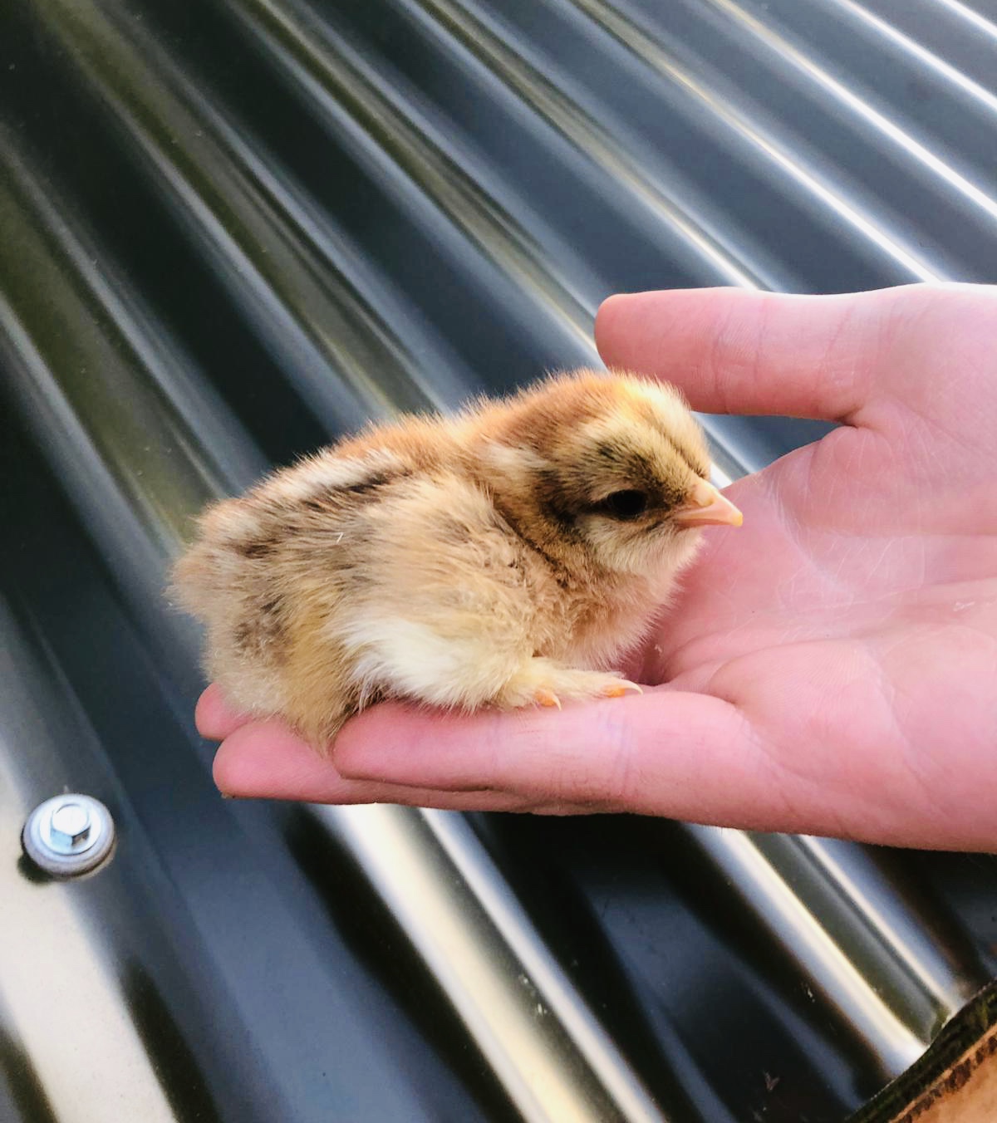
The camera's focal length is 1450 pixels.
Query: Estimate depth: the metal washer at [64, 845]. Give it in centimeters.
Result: 23.3 centimeters.
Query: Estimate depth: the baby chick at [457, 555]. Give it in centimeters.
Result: 22.3 centimeters.
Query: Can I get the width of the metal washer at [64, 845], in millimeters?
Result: 15 millimeters.
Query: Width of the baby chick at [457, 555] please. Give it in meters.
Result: 0.049 meters.
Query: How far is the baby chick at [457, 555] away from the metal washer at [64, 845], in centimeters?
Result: 7.9 centimeters.
